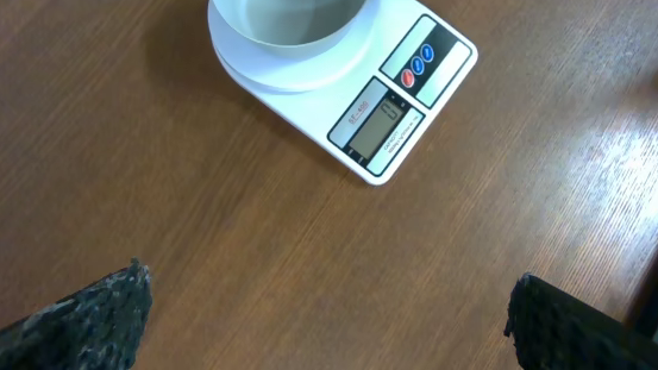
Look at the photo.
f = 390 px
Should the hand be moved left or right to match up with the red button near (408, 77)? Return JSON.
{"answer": "right"}
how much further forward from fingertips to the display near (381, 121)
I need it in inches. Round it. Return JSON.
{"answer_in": 9}
